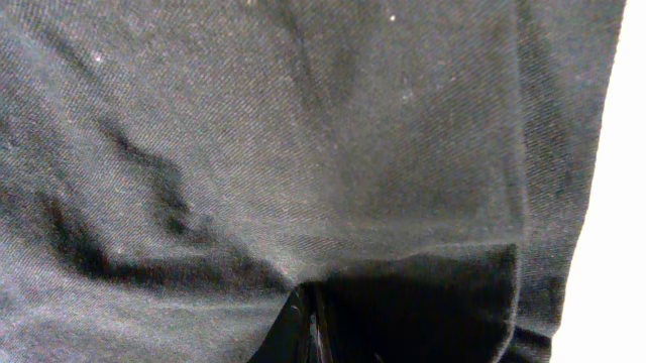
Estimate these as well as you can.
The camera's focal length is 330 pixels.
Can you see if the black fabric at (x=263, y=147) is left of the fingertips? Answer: yes
